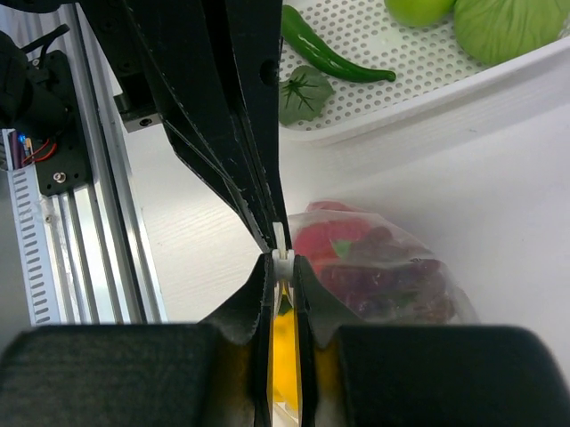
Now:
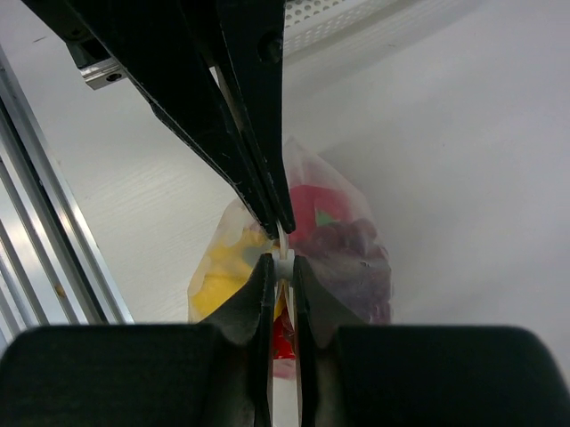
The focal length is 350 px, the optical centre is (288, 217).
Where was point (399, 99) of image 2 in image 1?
[474, 184]
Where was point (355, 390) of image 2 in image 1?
on the gripper
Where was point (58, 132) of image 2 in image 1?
[145, 174]
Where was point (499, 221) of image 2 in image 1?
out of view
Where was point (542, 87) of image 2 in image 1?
out of view
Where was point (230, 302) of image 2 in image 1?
on the gripper
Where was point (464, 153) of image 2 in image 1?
[542, 250]
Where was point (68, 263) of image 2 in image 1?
[130, 294]
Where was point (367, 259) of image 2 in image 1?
hidden
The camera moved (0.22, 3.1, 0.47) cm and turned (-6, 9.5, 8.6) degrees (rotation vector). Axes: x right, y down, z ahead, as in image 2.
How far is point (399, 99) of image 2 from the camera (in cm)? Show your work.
Same point in image 1: (474, 184)
Lens distortion: small
With the camera's turn undone = (474, 184) rotated by (6, -9.5, -8.6) degrees = (399, 128)
Parallax in y = 128 - 99 = 29 px
Pixels from centre = 128 - 217 = -89 px
Depth = (focal length × move down - pixels from centre × move ahead) / parallax = (350 × 3.1 - (-89) × 0.47) / 29 = (1085 - (-41.83)) / 29 = 1126.83 / 29 = 38.9 cm
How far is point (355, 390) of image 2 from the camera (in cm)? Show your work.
Same point in image 1: it moves with the camera, so can't triangulate
Estimated depth ≈ 3.7 cm
